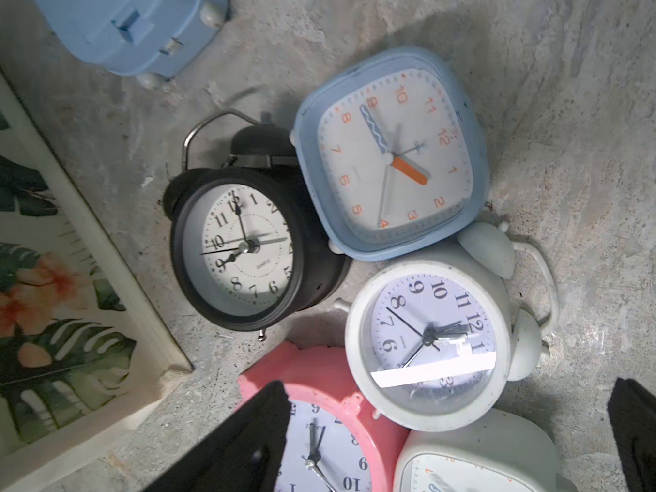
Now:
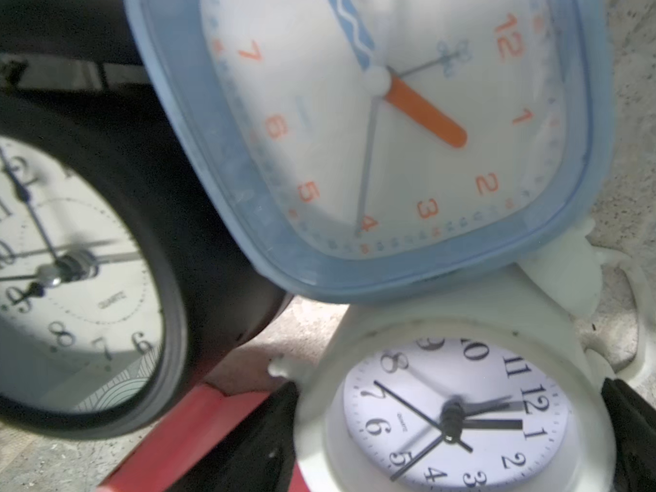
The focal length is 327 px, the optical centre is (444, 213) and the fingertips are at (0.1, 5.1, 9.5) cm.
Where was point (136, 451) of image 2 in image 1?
[255, 364]
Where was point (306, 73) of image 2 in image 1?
[358, 157]
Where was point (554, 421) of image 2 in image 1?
[487, 336]
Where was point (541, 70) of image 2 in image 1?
[458, 150]
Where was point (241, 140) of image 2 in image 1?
[329, 186]
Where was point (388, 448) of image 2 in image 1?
[395, 360]
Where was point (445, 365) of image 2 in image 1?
[424, 303]
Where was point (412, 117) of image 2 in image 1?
[403, 173]
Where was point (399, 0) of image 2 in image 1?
[397, 126]
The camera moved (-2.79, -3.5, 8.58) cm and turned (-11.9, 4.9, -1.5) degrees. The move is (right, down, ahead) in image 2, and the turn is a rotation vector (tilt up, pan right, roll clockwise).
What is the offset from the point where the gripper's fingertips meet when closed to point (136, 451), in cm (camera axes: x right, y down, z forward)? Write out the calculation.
Match in image 1: (255, 364)
Lens distortion: small
Corrected for the turn = (255, 364) rotated by (11.9, -4.9, 1.5) degrees = (228, 288)
Parallax in y = 288 - 451 = -163 px
Pixels from centre = 288 - 213 = 75 px
Depth = (focal length * move down - pixels from centre * move ahead) / parallax = (327 * (-3.5) - 75 * 8.58) / (-163) = (-1144.5 - 643.5) / (-163) = -1788 / (-163) = 11.0 cm
Right of the camera ≈ -10.4 cm
Down from the camera ≈ 7.5 cm
From the fingertips = (right, down, depth) - fingertips = (-10.4, 7.5, 11.0) - (0.1, 5.1, 9.5) = (-10.5, 2.4, 1.5) cm
Between the fingers? no
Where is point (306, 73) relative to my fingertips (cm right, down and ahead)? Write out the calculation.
Match in image 1: (358, 157)
Lens distortion: small, but non-square pixels can throw off triangulation
Estimated depth ≈ 7.9 cm
Right of the camera ≈ -3.3 cm
Down from the camera ≈ -3.2 cm
From the fingertips = (right, down, depth) - fingertips = (-3.3, -3.2, 7.9) - (0.1, 5.1, 9.5) = (-3.4, -8.3, -1.6) cm
Between the fingers? no
